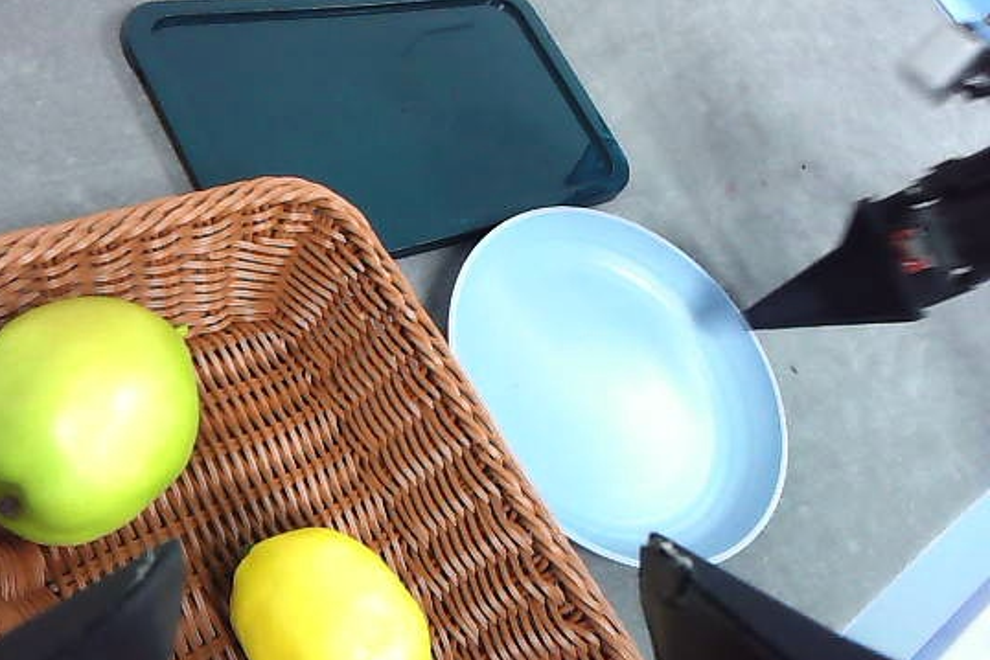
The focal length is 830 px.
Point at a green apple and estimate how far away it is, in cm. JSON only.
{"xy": [76, 418], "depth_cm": 25.0}
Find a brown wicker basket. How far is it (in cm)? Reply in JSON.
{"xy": [418, 489], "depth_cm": 34.4}
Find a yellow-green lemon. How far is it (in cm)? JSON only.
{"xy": [328, 629], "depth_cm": 26.6}
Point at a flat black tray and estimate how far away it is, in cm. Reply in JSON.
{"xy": [363, 102], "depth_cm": 45.7}
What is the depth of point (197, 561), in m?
0.31
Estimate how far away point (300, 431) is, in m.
0.35
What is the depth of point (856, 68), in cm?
70.0
